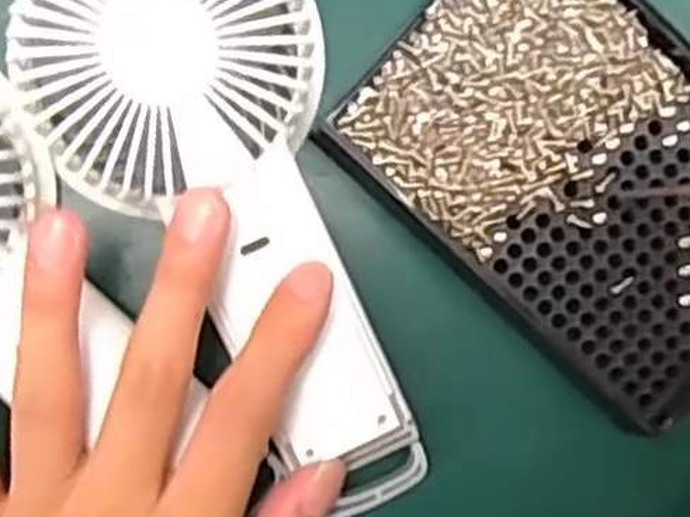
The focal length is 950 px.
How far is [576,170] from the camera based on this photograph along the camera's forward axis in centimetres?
28.7

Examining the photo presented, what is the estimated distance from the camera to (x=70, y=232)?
237mm

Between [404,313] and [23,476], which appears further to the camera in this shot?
[404,313]

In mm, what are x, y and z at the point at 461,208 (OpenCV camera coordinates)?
(33, -14, 280)

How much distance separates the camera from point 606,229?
11.40 inches

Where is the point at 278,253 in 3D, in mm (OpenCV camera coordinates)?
(-18, -1, 260)

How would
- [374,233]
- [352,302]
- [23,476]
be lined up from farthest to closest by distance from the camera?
[374,233] → [352,302] → [23,476]

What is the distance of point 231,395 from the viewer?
0.786 ft

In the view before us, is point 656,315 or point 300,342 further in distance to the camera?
point 656,315

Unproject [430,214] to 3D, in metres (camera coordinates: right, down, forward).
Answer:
(0.024, -0.012, 0.278)

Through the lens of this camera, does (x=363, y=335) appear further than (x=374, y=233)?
No

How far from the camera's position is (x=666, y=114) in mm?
291

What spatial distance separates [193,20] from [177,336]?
8.1 cm

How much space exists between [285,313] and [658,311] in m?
0.117

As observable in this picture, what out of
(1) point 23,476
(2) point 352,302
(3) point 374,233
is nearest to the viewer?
(1) point 23,476

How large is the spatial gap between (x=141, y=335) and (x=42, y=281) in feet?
0.093

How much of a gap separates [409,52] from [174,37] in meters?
0.068

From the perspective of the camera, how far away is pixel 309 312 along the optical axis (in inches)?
9.93

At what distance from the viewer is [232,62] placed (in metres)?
0.250

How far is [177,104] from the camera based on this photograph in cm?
24.6

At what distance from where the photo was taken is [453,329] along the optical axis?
311mm

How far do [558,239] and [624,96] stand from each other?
0.045 m

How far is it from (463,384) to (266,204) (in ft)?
0.318
